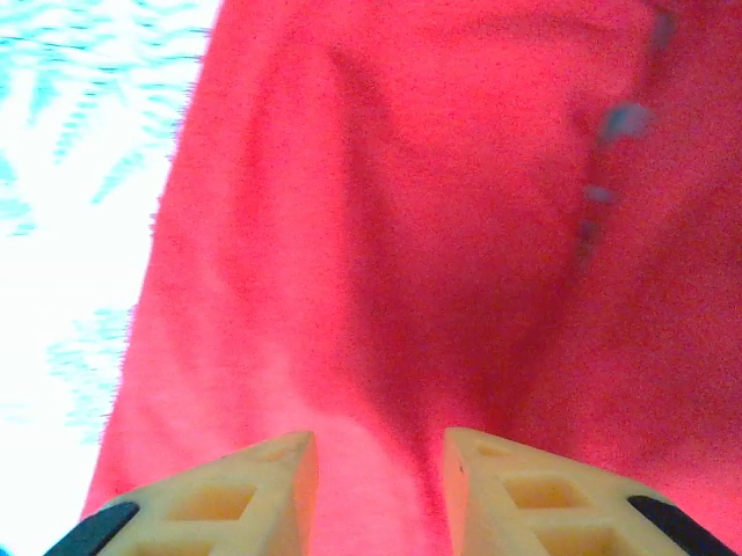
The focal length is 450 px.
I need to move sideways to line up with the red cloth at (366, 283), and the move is 0.3 cm to the left.
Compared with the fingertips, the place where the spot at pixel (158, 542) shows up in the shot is lower.
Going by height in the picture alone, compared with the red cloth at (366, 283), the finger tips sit lower.
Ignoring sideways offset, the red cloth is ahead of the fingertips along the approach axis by 4.7 cm.
